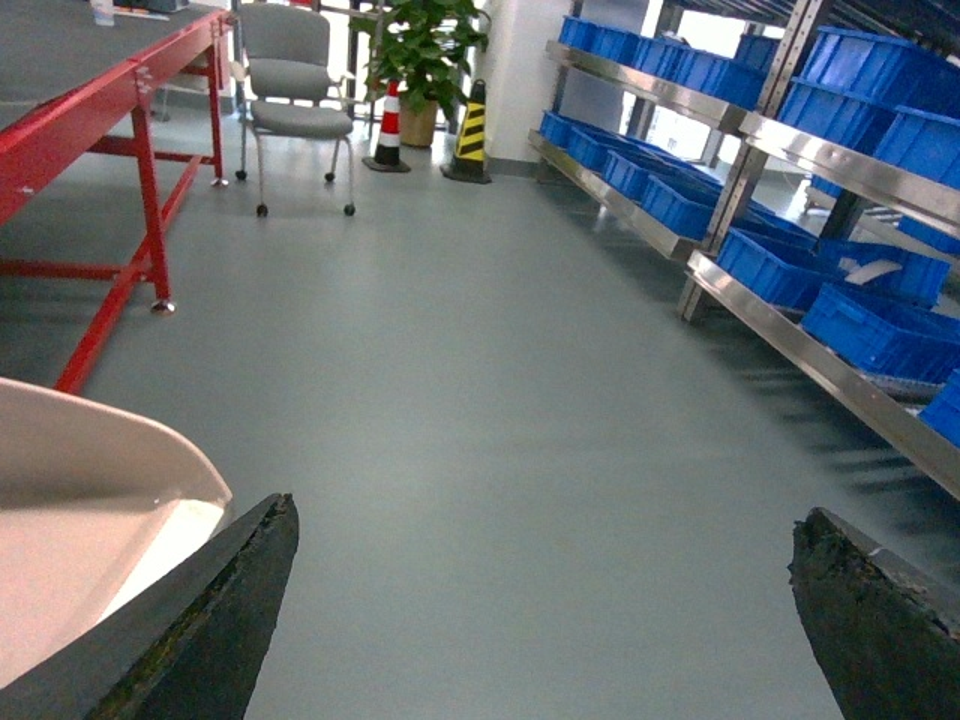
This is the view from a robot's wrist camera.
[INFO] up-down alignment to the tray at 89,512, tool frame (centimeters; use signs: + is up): -9.4
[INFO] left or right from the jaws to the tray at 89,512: left
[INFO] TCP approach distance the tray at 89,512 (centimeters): 9.6
